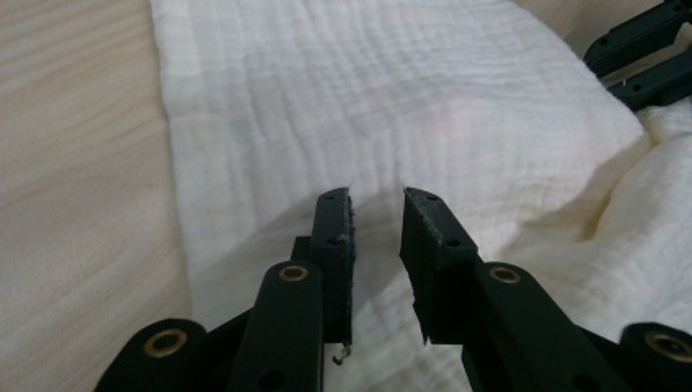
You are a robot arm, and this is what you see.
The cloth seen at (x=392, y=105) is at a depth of 13.4 cm.
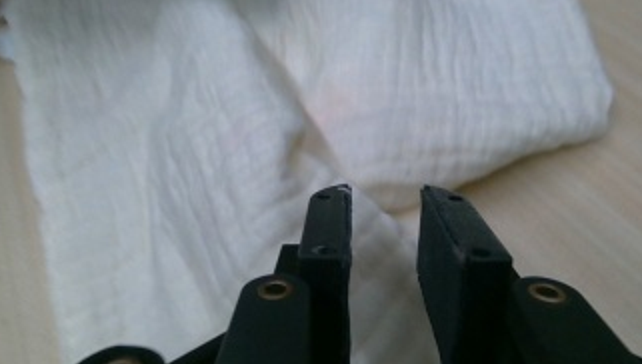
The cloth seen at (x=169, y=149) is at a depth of 17.5 cm.
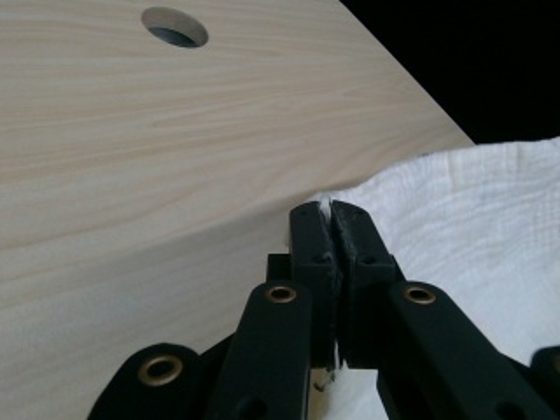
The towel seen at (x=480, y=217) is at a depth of 22.6 cm.
